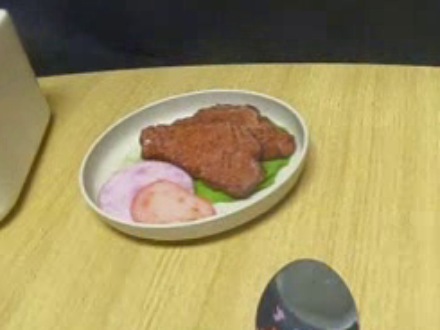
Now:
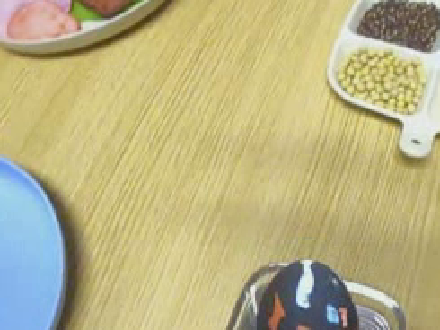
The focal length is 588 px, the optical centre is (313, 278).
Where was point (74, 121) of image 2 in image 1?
[243, 310]
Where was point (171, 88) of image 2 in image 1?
[341, 261]
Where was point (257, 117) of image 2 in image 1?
out of view
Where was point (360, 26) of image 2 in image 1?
out of view
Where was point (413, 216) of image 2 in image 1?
out of view
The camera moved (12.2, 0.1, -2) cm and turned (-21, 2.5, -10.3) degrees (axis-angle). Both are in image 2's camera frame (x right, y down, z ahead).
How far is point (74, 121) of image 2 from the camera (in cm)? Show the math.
In image 1: (243, 310)
Lens distortion: too large to triangulate
Depth by eye ≈ 39.2 cm
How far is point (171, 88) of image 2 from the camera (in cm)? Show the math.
In image 1: (341, 261)
Lens distortion: too large to triangulate
Depth by eye ≈ 40.3 cm
